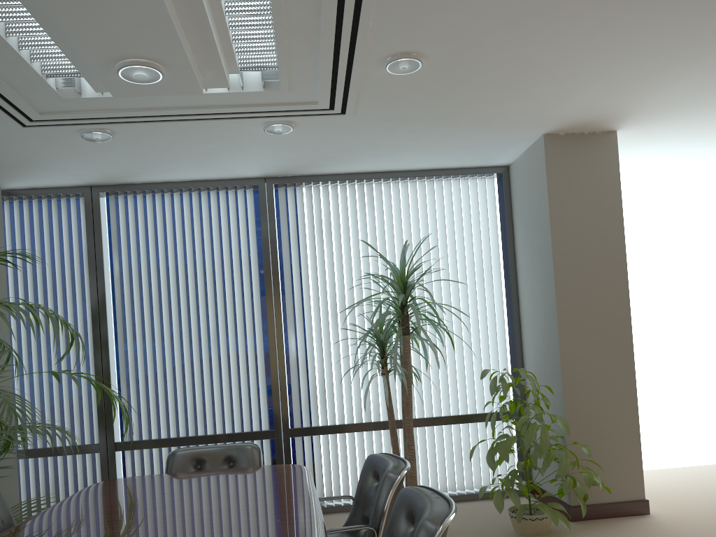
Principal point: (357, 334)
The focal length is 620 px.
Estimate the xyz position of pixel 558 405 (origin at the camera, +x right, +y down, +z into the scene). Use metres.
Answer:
(1.60, 0.57, 4.92)

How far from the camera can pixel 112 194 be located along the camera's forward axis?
5.49 meters

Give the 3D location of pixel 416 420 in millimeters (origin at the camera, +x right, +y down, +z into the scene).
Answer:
(530, 786, 5600)

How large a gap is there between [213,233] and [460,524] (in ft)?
10.8

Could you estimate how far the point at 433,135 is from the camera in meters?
4.72

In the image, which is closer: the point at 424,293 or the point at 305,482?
the point at 305,482

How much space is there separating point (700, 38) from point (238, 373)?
166 inches

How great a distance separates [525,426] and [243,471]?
209cm

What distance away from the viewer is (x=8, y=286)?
216 inches

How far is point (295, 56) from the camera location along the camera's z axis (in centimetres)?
330

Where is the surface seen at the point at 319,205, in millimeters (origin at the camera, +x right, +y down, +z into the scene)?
(-349, -1174, 5650)

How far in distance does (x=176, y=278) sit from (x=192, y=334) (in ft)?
1.74

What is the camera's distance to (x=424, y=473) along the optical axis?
5.68 meters

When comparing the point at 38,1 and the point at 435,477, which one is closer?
the point at 38,1

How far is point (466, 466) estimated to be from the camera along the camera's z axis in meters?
5.72

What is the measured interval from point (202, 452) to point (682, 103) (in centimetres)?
418

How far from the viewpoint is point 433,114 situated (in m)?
4.27

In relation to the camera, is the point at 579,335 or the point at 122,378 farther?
the point at 122,378

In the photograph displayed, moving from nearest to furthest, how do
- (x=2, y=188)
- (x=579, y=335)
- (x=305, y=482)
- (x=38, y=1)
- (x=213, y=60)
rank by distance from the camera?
(x=38, y=1), (x=213, y=60), (x=305, y=482), (x=579, y=335), (x=2, y=188)

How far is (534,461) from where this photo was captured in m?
4.47

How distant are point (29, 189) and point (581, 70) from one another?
4526 mm

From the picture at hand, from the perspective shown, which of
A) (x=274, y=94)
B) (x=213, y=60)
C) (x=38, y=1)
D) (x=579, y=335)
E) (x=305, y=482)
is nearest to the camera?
(x=38, y=1)

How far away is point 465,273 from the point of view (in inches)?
226
